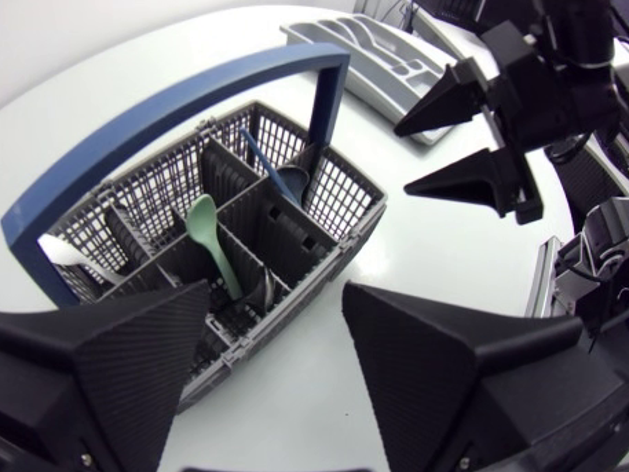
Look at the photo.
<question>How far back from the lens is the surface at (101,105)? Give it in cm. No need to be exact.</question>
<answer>around 37 centimeters</answer>
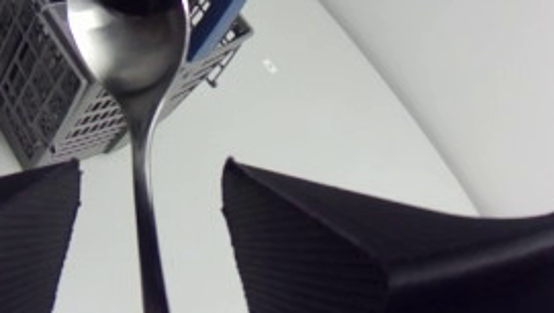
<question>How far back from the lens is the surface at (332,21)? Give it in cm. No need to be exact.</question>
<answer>around 75 centimeters</answer>
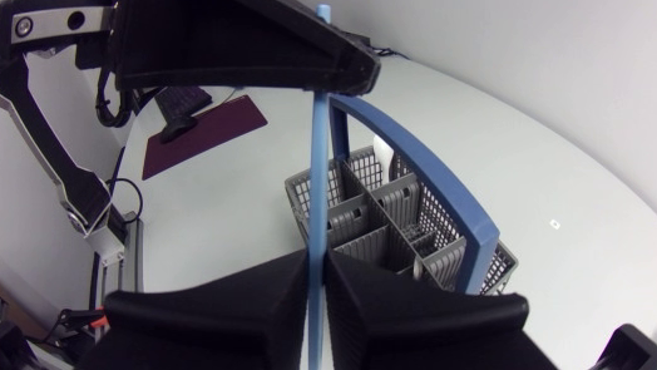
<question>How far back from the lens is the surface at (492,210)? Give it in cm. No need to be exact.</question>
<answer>around 39 centimeters</answer>
